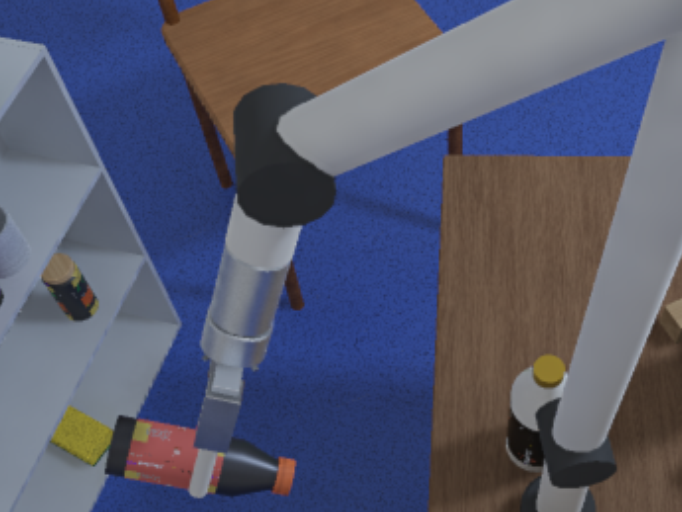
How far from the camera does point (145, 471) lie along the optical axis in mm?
716

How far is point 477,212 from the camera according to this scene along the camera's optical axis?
1195mm

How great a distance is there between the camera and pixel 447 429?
1018mm

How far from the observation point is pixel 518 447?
947 mm

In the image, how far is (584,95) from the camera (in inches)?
86.00

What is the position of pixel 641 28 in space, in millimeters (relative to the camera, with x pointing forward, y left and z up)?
(408, -133, 100)

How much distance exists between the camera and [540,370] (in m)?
0.855

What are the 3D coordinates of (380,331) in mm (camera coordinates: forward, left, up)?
(1862, -81, -154)

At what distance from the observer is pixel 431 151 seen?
6.995 ft

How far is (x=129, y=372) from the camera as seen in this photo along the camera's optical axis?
1859mm

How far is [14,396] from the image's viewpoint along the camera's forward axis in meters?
1.573
